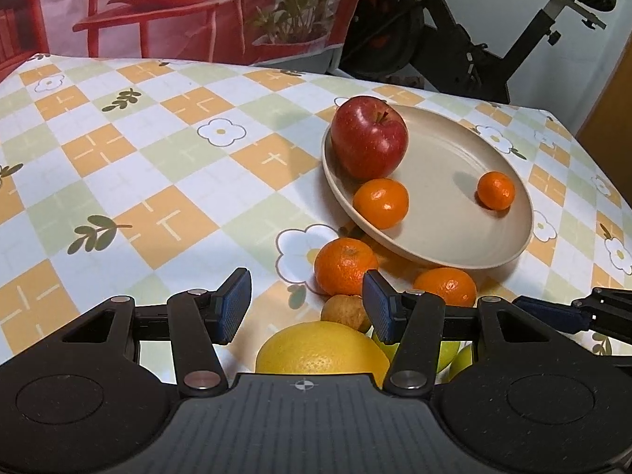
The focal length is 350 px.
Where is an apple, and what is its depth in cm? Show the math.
Location: (368, 131)
Endpoints: (341, 106), (395, 168)
Apparent size = sqrt((395 - 341)^2 + (168 - 106)^2) = 82 px
True size: about 6.2 cm
Depth = focal length * true size / apparent size = 350 * 6.2 / 82 = 26.5 cm
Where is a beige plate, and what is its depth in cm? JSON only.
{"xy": [446, 229], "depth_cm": 26.5}
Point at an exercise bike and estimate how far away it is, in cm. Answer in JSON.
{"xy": [388, 36], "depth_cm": 122.6}
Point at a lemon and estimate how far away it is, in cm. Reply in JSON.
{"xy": [313, 347], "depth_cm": 13.6}
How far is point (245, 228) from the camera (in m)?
0.24
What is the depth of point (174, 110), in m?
0.32
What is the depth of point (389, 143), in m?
0.25
